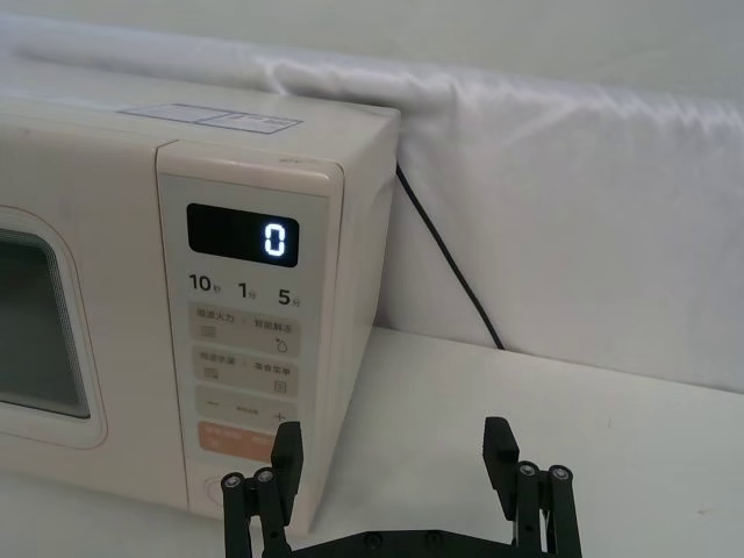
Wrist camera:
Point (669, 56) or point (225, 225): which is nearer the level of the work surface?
point (225, 225)
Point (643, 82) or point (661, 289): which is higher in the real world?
point (643, 82)
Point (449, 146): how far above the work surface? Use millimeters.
227
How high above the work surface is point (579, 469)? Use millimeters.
0
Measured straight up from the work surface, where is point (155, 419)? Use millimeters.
97
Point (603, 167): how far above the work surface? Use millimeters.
230
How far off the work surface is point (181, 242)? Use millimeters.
215
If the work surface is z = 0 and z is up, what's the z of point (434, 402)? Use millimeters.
0
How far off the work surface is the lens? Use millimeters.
306
